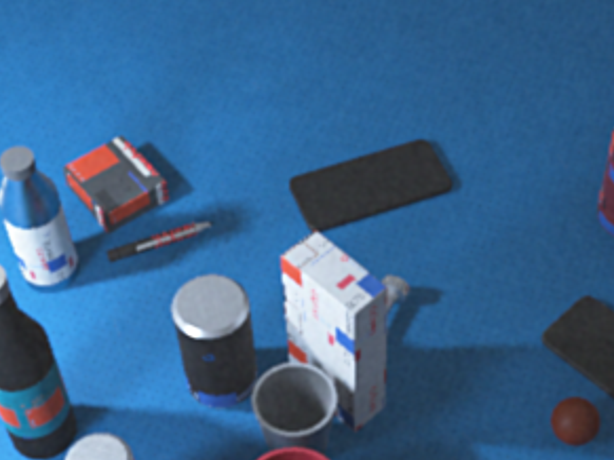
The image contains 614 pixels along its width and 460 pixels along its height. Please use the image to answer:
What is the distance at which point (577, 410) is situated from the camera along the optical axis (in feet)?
3.654

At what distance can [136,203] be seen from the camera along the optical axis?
1305 millimetres

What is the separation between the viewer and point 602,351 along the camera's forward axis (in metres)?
1.191

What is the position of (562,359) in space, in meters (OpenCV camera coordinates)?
(0.237, 0.120, 1.195)

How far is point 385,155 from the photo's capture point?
4.438 feet

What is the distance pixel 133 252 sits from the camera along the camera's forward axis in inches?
50.52

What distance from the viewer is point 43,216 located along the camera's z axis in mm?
1180

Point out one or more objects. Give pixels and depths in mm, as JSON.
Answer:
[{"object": "box", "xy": [338, 326], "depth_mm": 1047}, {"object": "bottle", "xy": [36, 224], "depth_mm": 1184}, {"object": "ball", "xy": [574, 420], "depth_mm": 1111}, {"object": "can", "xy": [216, 340], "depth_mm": 1089}]

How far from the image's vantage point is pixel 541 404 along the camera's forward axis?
45.99 inches

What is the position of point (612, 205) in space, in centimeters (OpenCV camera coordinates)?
(29.8, -2.4, 125.1)

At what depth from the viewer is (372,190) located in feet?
4.339
